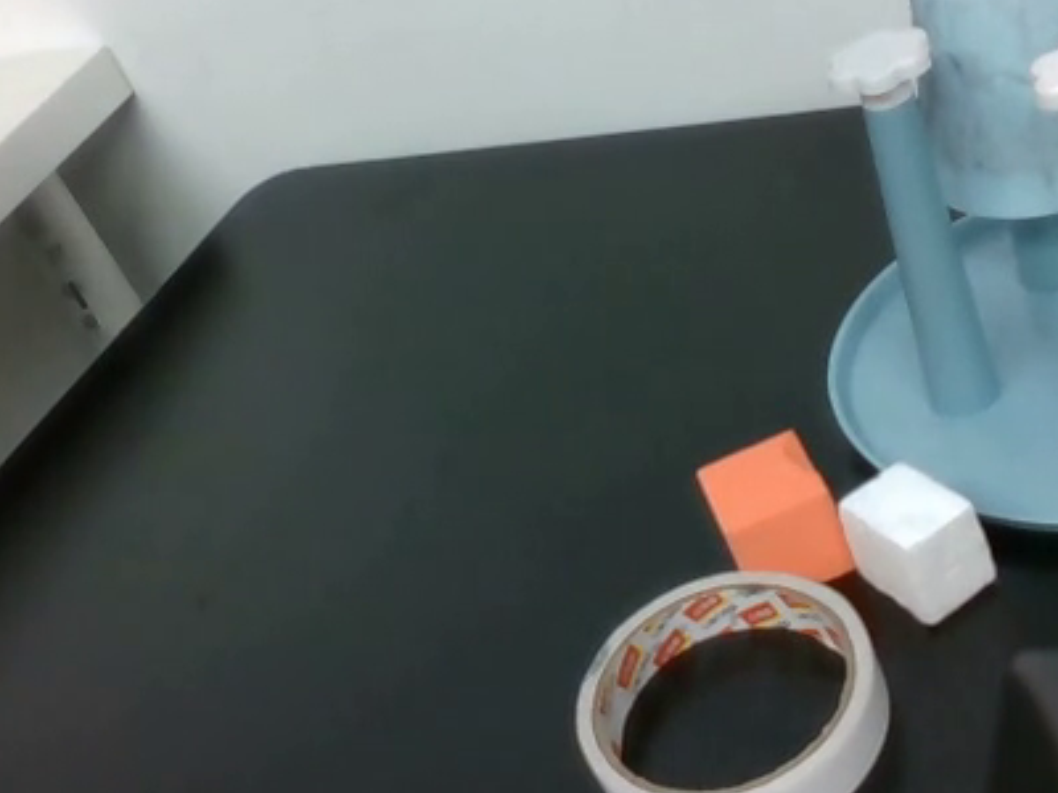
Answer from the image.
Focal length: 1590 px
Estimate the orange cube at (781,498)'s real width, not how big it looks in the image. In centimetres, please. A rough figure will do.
4 cm.
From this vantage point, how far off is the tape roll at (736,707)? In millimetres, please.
462 mm.
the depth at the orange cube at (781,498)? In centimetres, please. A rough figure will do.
48 cm.
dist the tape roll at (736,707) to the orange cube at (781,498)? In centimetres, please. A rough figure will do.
6 cm.
